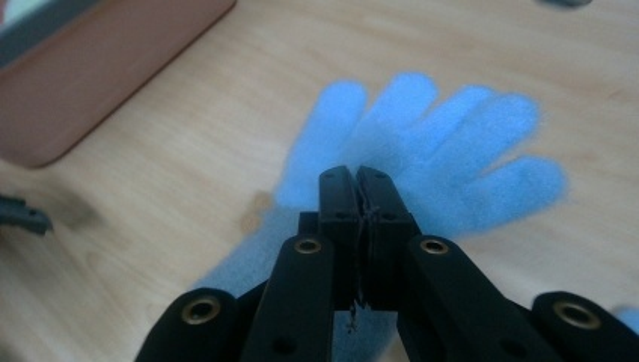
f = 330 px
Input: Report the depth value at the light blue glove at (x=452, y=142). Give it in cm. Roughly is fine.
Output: 22 cm.
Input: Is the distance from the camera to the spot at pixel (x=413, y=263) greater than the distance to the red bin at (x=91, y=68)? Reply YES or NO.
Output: NO.
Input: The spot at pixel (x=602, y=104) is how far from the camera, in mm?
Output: 226 mm.
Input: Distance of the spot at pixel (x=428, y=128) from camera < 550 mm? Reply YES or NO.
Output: YES.
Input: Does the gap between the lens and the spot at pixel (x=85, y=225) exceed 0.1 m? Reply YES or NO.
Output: YES.
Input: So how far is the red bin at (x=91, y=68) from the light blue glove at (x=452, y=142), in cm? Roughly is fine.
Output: 26 cm.
